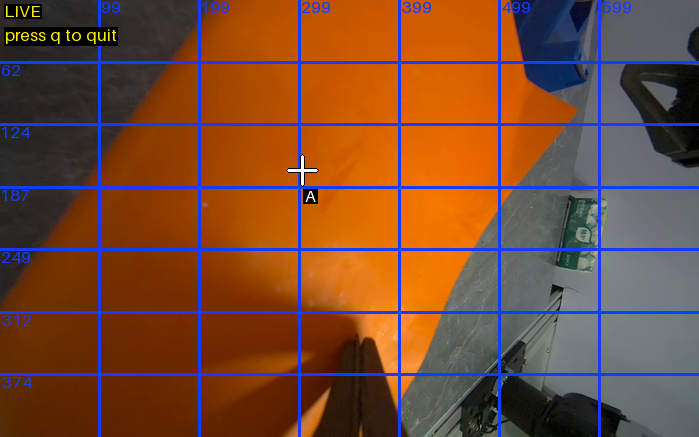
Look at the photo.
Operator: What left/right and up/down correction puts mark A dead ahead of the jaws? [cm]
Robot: Relative to where the gripper currently aims, mark A lies 1.2 cm to the left and 6.9 cm up.
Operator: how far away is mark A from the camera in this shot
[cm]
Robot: From the viewpoint of this photo, mark A is 6.1 cm away.
